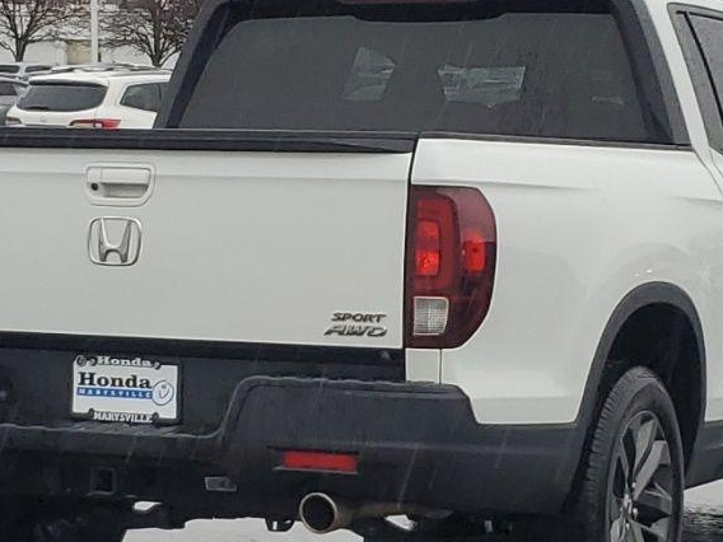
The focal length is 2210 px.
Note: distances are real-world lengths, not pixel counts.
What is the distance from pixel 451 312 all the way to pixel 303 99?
1.95 metres

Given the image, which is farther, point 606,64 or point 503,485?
point 606,64

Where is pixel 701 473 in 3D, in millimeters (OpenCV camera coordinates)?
(1063, 634, 6893)

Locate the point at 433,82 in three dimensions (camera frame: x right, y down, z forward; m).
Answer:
(0.23, -0.61, 7.09)

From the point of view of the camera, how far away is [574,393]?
582 cm

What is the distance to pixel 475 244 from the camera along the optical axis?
5.52 metres

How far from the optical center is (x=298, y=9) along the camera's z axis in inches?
293

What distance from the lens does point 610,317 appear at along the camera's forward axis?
5971 mm

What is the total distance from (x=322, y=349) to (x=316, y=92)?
1862 mm

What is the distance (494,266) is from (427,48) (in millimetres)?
1718

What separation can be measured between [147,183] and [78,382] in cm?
57

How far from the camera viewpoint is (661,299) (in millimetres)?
6246

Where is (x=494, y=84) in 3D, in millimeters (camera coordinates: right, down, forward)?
(422, -591, 7012)

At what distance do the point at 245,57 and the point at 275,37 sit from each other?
0.13 metres

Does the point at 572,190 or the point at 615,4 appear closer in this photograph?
the point at 572,190

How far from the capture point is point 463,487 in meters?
5.59

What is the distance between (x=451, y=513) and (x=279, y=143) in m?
1.10

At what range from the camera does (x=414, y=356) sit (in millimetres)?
5525

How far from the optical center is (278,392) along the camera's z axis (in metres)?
5.57

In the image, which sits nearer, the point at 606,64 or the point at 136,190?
the point at 136,190

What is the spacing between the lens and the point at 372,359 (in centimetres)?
557
